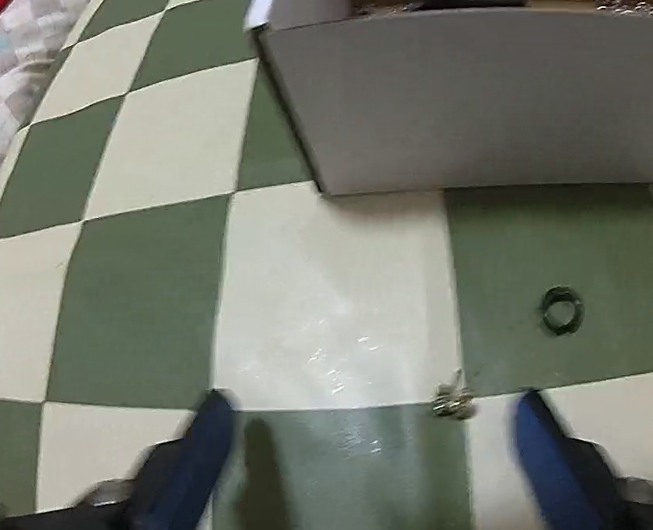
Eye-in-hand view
The photo places the white cardboard box at (548, 105) at a depth of 12cm.
The small silver earring at (454, 400) has a depth from the camera of 12cm.
The actual distance between the white cardboard box at (548, 105) and the small silver earring at (454, 400) is close to 9cm.
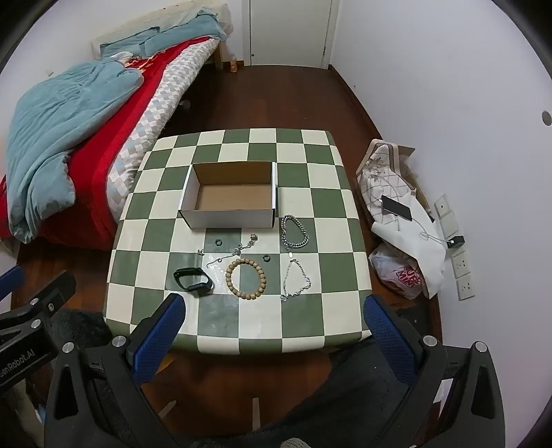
The photo places the checkered table at (311, 172) at a depth of 51cm.
Point (190, 256) has a depth from the camera of 40cm.
The actual distance between the checkered table at (311, 172) and point (403, 235) is close to 44cm.
